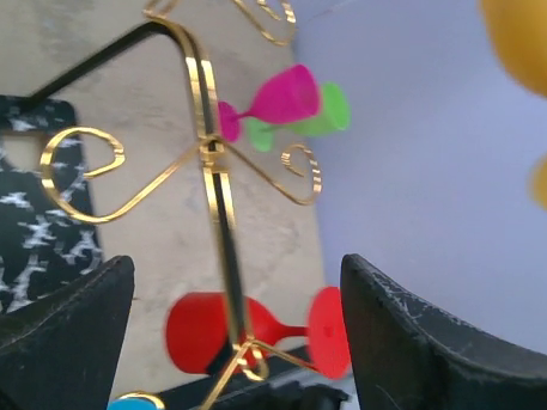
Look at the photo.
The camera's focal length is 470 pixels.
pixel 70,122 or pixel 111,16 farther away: pixel 111,16
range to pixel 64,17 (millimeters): 574
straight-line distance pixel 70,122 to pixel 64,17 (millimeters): 150
